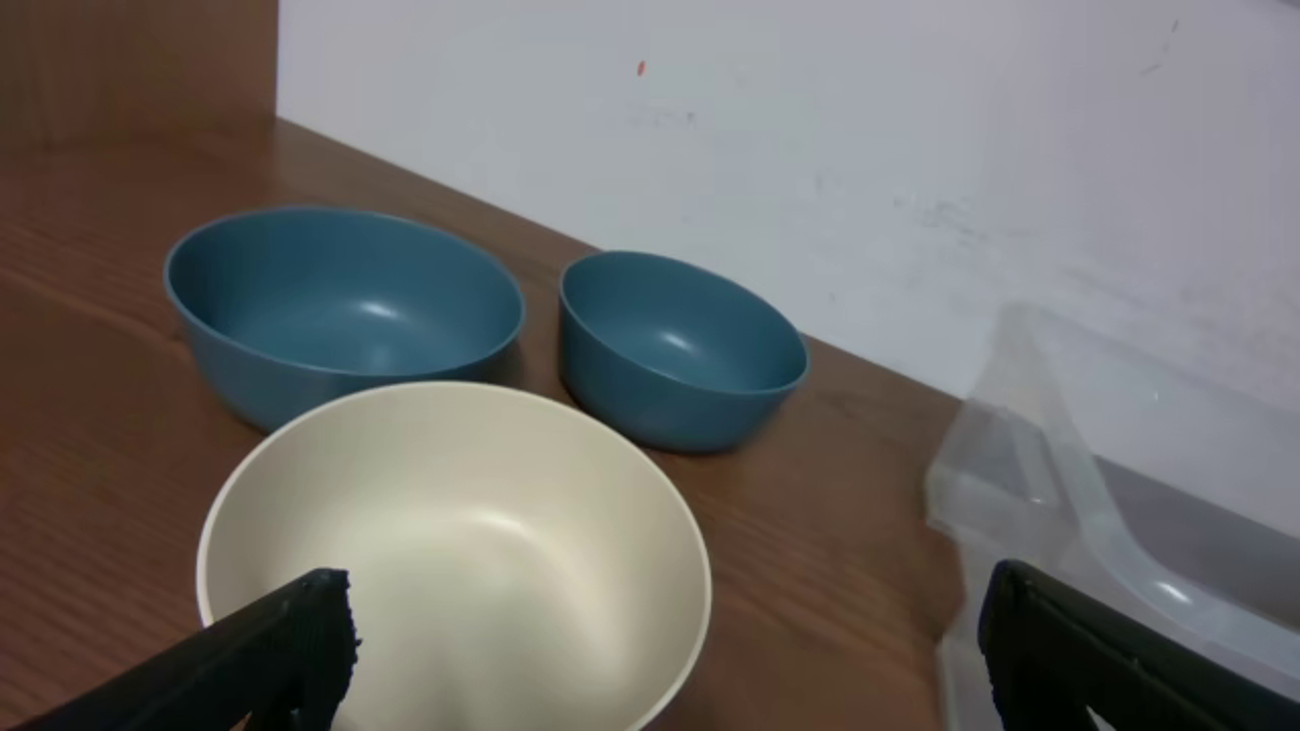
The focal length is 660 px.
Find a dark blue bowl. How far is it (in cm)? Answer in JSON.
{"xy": [336, 303], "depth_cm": 40.1}
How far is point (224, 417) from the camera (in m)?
0.320
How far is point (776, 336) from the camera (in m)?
0.451
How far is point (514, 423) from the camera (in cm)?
29.6
